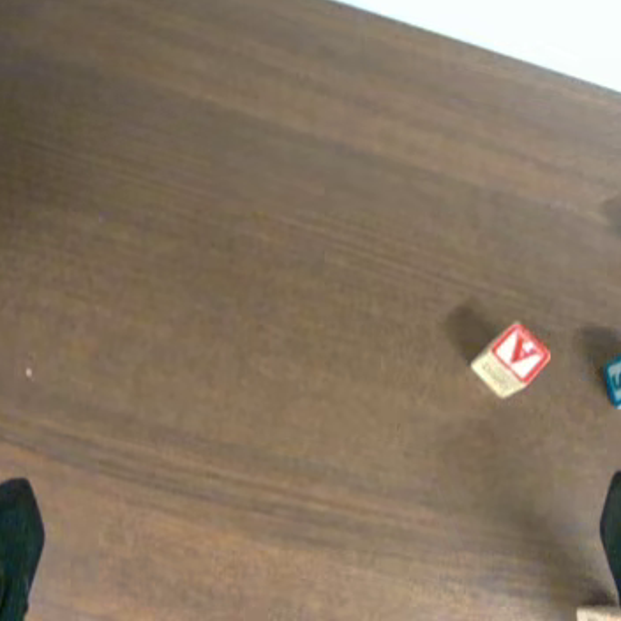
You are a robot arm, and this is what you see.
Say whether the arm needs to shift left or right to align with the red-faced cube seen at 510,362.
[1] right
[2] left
[1] right
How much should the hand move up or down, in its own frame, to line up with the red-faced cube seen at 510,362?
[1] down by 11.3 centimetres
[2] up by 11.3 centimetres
[1] down by 11.3 centimetres
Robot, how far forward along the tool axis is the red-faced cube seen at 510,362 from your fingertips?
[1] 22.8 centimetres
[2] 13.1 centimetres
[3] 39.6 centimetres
[1] 22.8 centimetres
